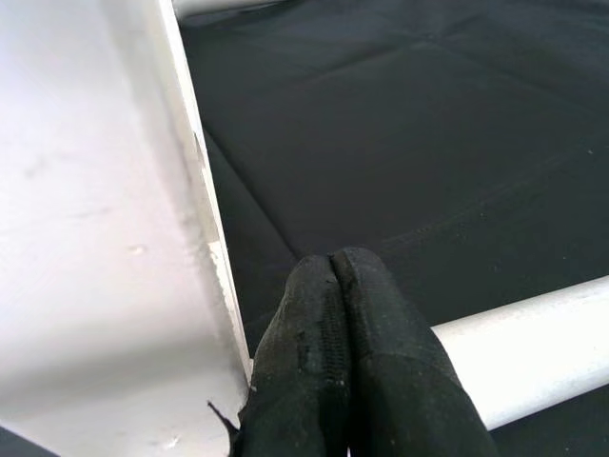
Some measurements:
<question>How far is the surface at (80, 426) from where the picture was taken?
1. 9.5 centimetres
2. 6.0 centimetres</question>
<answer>1.</answer>
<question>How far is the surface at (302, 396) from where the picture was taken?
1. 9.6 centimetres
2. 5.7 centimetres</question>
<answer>2.</answer>
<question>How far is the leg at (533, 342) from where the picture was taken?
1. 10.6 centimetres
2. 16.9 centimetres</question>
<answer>2.</answer>
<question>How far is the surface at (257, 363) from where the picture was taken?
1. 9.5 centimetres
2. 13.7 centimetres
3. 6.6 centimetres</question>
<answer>3.</answer>
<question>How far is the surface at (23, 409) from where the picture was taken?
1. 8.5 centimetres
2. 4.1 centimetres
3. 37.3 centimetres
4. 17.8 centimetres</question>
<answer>1.</answer>
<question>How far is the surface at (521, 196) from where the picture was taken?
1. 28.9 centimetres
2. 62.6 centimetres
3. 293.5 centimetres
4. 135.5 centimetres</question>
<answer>1.</answer>
